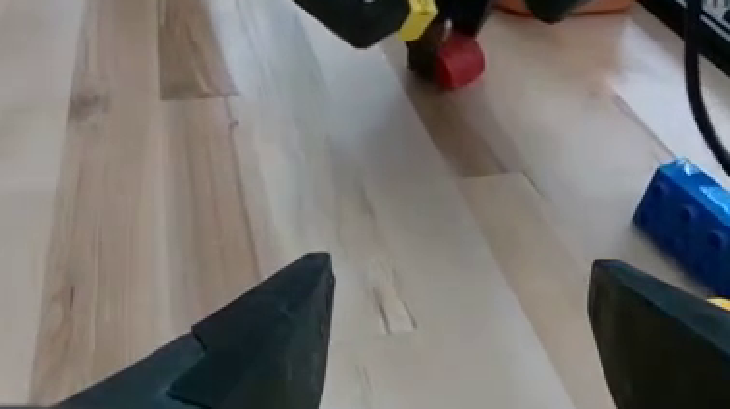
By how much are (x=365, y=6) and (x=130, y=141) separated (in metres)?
0.132

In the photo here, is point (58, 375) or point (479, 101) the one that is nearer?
point (58, 375)

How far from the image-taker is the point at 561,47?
16.08 inches

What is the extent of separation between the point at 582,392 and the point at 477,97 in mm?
186

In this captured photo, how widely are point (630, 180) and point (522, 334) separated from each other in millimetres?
122

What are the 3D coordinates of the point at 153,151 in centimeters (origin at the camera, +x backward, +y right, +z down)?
(-30.0, -9.8, -2.5)

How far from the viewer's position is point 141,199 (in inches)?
10.88

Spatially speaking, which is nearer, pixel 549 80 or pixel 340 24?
pixel 340 24

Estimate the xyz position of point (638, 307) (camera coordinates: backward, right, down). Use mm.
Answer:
(-86, 38, 14)

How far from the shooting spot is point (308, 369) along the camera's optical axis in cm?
9.1

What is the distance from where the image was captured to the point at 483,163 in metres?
0.314

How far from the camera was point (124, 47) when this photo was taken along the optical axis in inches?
14.36

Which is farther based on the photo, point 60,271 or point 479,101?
point 479,101

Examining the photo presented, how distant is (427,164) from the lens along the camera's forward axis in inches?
12.15

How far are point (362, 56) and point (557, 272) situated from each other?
18.5 cm

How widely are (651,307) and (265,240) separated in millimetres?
198

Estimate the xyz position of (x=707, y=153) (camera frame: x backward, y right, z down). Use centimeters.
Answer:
(-33.5, 19.0, -2.8)

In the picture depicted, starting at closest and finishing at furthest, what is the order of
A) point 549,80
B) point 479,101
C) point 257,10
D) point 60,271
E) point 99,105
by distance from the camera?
point 60,271
point 99,105
point 479,101
point 549,80
point 257,10

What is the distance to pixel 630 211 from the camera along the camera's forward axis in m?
0.295

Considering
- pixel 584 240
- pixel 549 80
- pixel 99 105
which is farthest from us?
pixel 549 80

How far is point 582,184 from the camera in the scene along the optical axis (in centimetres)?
30.7

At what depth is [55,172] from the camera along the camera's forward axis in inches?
11.19

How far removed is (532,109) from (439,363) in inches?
7.14
